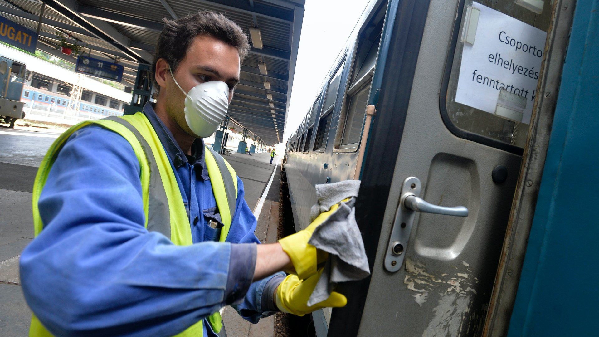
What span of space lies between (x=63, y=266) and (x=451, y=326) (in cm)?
130

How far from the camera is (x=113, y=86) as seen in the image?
4147 cm

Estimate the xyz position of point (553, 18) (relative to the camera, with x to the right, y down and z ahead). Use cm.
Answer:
(90, -53, 122)

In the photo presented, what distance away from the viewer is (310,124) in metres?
5.72

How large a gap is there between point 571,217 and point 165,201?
4.18 feet

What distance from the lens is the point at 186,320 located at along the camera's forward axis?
0.82 meters

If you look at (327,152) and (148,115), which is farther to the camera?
(327,152)

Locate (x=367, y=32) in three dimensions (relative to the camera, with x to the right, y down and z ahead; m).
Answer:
(0.42, -0.85, 2.15)

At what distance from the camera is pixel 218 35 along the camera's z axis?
1.51 metres

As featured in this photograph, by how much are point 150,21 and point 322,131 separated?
7609 millimetres

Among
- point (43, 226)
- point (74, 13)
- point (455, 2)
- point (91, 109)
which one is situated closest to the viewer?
point (43, 226)

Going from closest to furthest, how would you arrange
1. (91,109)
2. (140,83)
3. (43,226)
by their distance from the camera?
(43,226) → (140,83) → (91,109)

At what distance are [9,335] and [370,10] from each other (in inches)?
123

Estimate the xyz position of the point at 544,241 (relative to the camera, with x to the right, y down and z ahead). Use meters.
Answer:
(0.80, 0.24, 1.12)

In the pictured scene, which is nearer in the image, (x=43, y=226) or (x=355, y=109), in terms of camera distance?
(x=43, y=226)

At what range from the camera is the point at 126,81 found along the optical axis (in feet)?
75.4

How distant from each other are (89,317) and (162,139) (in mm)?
803

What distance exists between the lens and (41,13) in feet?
31.0

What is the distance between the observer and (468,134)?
130 cm

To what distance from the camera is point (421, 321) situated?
130cm

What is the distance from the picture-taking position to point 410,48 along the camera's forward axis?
4.07 ft

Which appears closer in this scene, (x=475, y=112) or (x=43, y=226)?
(x=43, y=226)

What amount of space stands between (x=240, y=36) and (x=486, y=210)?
128 cm
